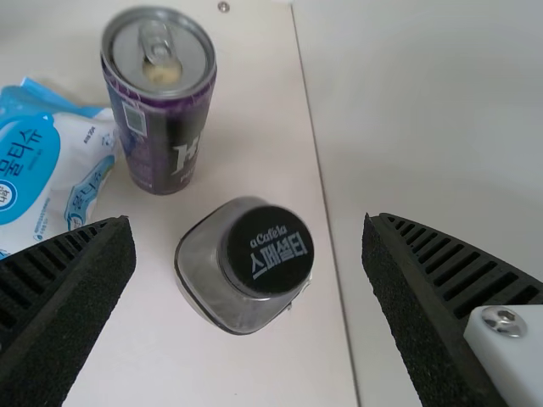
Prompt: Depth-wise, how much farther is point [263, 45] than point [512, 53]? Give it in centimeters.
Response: 20.6 centimetres.

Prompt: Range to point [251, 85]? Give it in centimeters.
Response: 35.8 centimetres.

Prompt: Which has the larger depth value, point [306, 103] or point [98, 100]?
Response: Point [306, 103].

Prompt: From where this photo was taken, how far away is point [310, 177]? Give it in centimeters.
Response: 34.7 centimetres.

